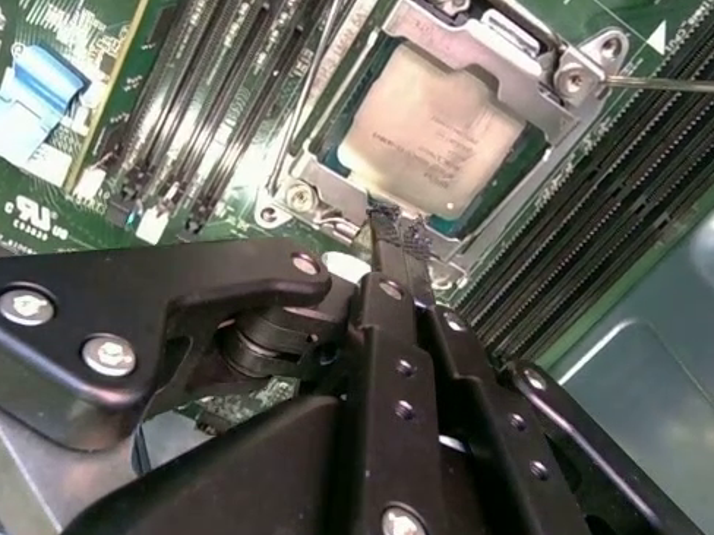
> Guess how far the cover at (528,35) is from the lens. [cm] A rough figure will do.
16 centimetres
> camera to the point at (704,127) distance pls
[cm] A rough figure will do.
17 centimetres
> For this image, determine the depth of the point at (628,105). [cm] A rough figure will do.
17 centimetres
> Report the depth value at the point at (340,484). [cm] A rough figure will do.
7 centimetres
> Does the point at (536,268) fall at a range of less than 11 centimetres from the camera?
No
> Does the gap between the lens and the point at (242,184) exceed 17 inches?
No
